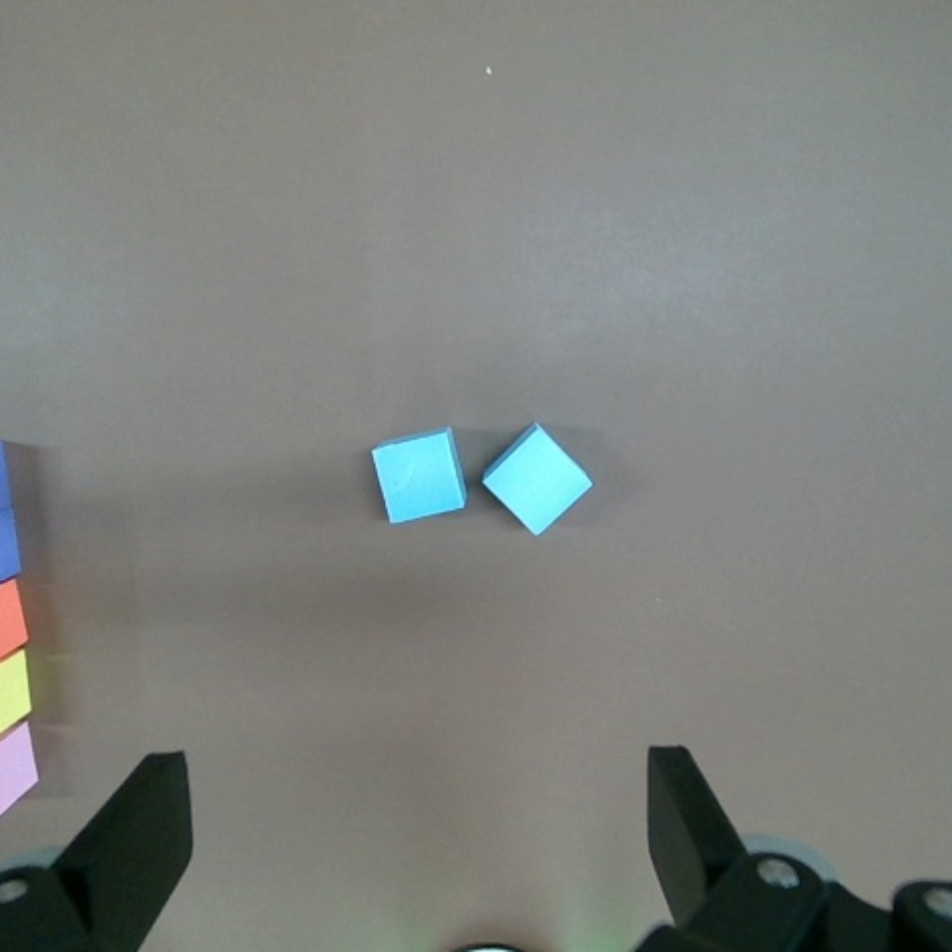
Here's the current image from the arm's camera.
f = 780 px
Are you pointing at the light blue block at pixel (x=535, y=477) closely enough that the miss is under 30 millimeters? True or false?

False.

How much further along its pointing direction must the tool tip go to reach the level of the light blue block at pixel (x=535, y=477)?

440 millimeters.

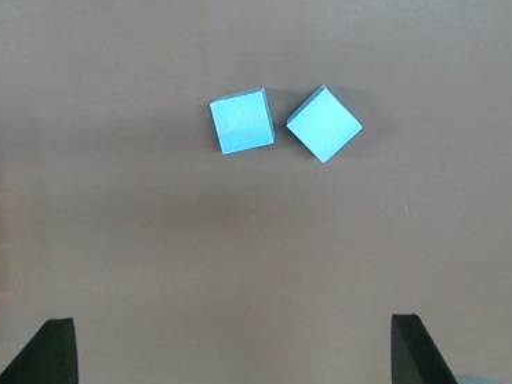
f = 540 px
Are you pointing at the light blue block at pixel (x=323, y=125) closely enough that the miss is under 44 millimeters? True or false?

False.

How much further along its pointing direction must the tool tip go to reach the level of the light blue block at pixel (x=323, y=125)?

437 millimeters.

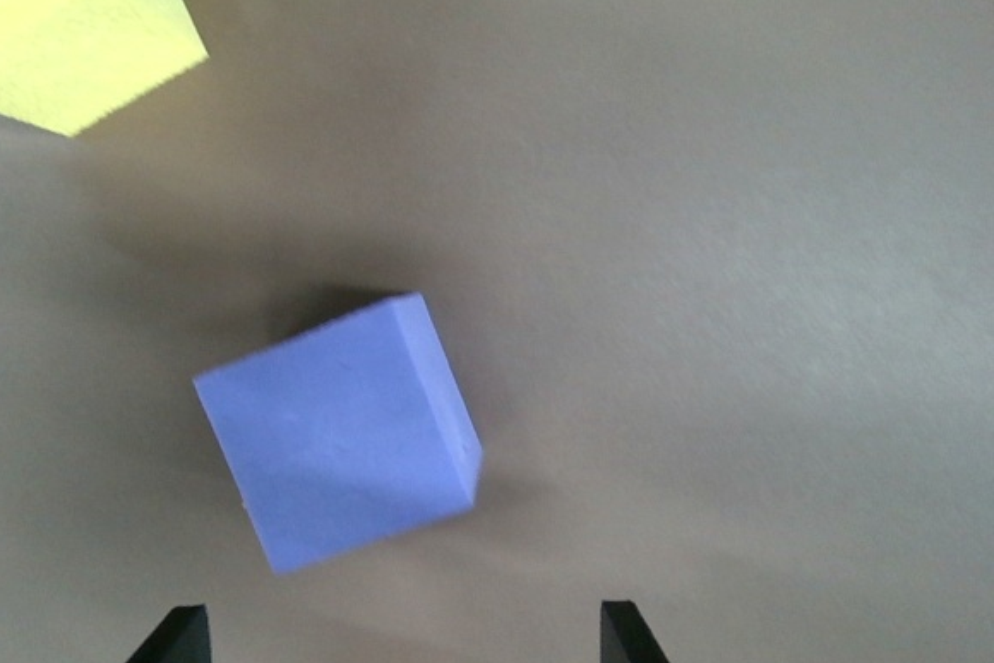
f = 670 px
How much further along its pointing direction must the tool tip go to reach the level of the light blue block at pixel (x=345, y=430)?

10 millimeters.

